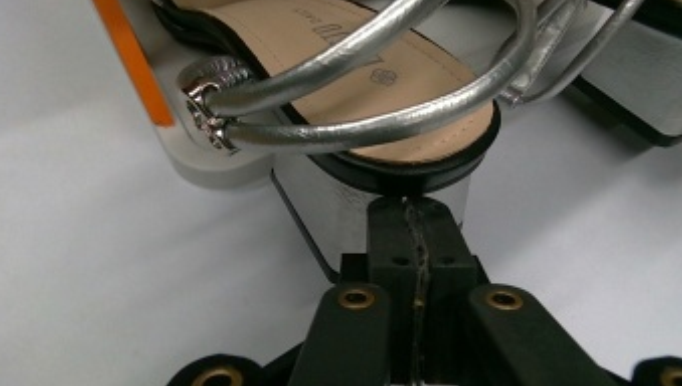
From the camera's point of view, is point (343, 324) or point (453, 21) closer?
point (343, 324)

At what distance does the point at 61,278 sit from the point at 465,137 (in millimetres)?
140

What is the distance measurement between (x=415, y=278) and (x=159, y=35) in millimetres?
180

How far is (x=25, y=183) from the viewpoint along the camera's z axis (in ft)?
0.555

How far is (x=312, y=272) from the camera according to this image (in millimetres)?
156

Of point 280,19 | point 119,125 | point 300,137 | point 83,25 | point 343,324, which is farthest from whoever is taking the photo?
point 83,25

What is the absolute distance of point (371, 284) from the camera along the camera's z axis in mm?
71

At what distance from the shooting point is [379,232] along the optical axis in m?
0.084

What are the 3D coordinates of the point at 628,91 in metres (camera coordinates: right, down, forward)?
(0.119, -0.042, 0.174)

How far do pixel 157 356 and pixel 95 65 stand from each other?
137mm

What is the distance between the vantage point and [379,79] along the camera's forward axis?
0.104m

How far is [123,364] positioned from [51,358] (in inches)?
0.86

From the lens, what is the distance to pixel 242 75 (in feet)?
0.399

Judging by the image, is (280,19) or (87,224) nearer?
(280,19)

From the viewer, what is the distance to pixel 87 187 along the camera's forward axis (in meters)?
0.170

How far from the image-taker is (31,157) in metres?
0.176

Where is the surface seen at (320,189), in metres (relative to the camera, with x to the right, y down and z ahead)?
(-0.005, -0.001, 0.113)

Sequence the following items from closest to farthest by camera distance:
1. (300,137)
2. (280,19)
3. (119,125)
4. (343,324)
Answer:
(343,324), (300,137), (280,19), (119,125)

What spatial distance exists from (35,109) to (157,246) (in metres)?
0.086

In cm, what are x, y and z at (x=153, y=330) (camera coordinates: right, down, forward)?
(-6.0, 4.5, 14.3)

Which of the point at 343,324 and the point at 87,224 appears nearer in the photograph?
the point at 343,324

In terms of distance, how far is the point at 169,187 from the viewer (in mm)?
172
